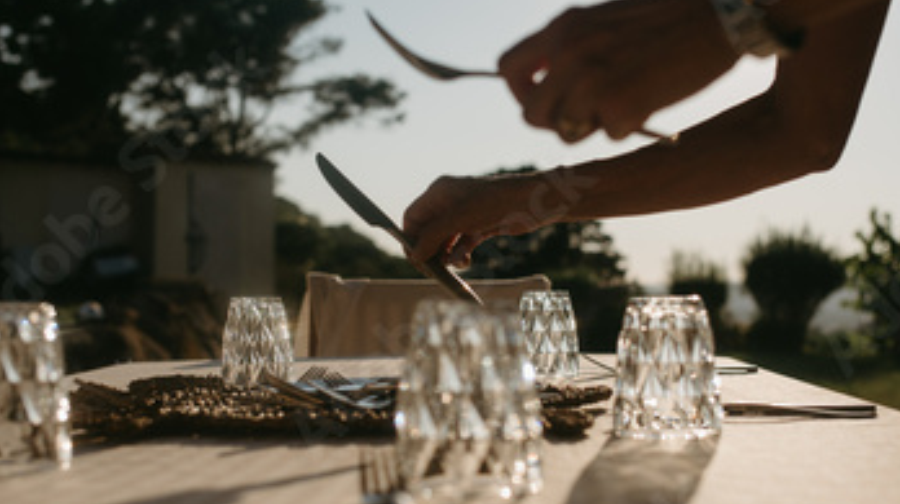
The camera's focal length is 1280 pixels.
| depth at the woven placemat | 86.1 cm |
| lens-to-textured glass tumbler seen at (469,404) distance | 63.3 cm |
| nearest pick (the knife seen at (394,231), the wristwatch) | The wristwatch |
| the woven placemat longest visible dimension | 35.3 cm |
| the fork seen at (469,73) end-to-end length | 19.1 cm |
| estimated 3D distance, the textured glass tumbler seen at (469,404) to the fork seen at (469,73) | 20.9 cm |
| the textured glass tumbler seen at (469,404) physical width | 7.2 cm |
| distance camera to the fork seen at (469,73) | 73.5 cm |
